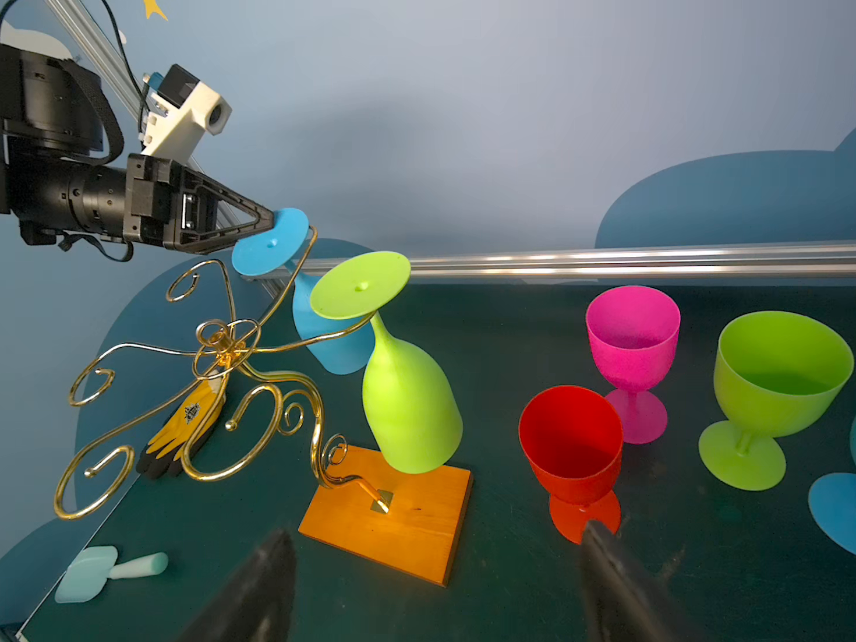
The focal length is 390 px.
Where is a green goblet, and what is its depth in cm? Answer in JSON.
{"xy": [784, 360], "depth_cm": 35.2}
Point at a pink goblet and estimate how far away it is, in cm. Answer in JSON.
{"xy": [632, 316], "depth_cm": 42.7}
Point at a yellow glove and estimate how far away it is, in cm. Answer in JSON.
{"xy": [159, 462], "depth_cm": 70.6}
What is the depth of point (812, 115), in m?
0.421
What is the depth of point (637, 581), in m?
0.073
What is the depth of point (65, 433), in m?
0.688
